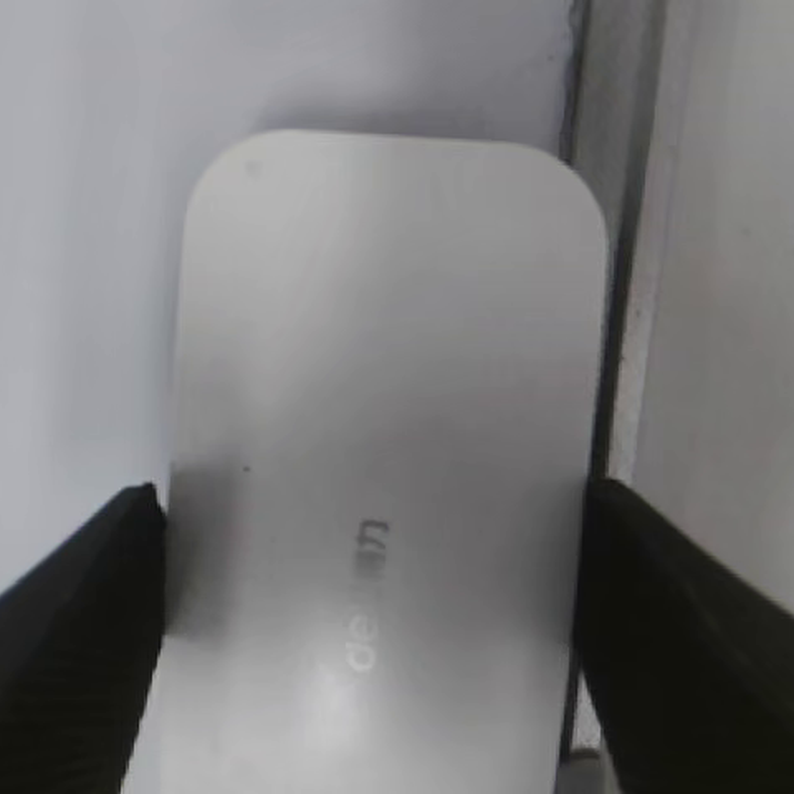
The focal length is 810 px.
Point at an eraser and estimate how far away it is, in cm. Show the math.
Position in the image: (389, 480)
Edge pixels: (172, 457), (583, 484)
Size in the image = √((583 − 172)² + (484 − 457)²) = 412 px
Real size ≈ 5.8 cm
Distance = focal length × real size ÷ size in the image = 810 × 5.8 ÷ 412 = 11.4 cm
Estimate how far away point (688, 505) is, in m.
0.164
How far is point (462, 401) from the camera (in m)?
0.113
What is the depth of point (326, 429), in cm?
11.2
